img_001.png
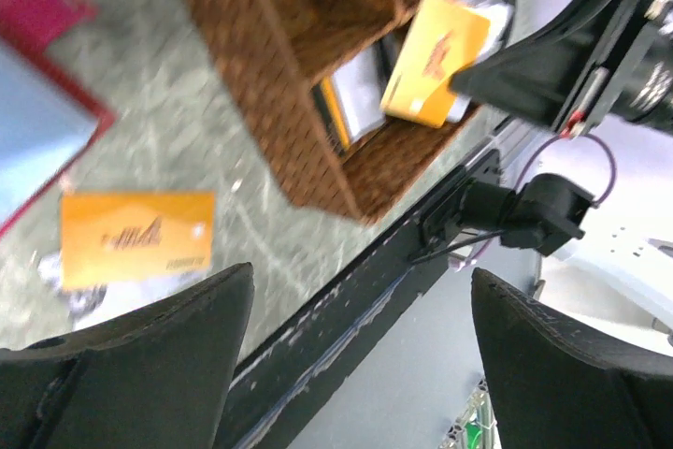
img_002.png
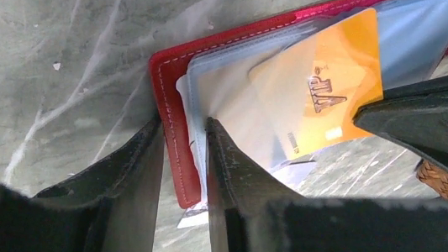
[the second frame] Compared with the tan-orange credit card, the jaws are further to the left in the image.
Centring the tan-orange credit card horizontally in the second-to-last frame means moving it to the right.
